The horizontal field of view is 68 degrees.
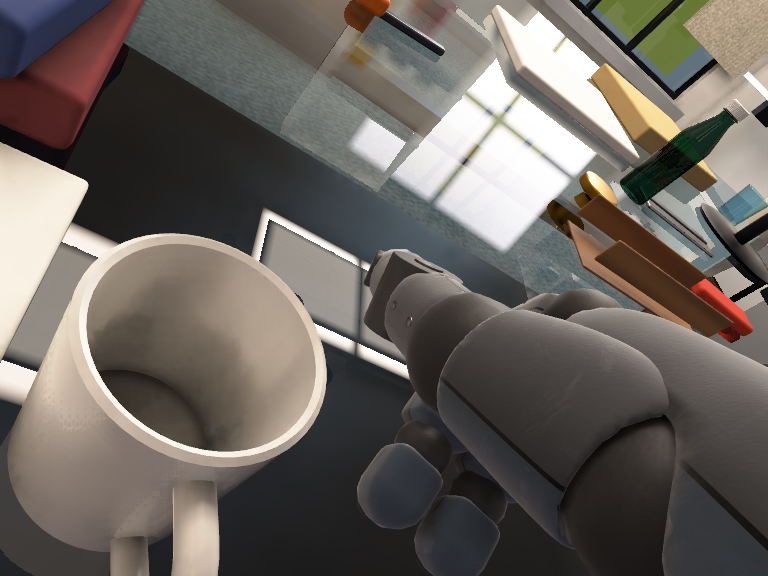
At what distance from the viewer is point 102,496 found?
0.156 m

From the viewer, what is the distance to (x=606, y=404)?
7.0cm

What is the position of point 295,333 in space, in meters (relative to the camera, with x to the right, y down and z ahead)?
(-0.030, 0.015, 0.192)

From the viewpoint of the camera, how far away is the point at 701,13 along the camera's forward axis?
3630 mm

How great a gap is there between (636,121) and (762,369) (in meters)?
1.375

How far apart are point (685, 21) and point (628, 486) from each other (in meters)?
4.806

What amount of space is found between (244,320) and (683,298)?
0.597 meters

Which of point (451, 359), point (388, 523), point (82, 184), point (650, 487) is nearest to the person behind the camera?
point (650, 487)

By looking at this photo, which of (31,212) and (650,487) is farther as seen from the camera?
(31,212)

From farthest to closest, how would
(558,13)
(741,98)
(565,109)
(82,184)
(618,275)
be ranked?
(741,98) > (558,13) > (565,109) > (618,275) > (82,184)

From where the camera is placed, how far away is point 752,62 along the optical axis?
3856 mm

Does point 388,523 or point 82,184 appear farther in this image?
point 82,184

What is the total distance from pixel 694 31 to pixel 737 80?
58.6 centimetres

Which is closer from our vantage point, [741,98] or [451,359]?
[451,359]

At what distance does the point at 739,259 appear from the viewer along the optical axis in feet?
3.976

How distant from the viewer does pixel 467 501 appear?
13.4 cm

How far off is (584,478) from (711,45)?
4.589 metres

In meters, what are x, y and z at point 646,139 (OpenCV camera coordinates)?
(0.591, -0.334, 1.277)

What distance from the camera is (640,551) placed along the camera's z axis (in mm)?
63

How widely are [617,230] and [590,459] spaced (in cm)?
67.1

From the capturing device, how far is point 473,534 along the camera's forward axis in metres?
0.131

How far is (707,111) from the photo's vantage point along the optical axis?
4169 mm

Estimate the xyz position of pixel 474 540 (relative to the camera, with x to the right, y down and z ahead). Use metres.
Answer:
(0.021, 0.058, 0.131)
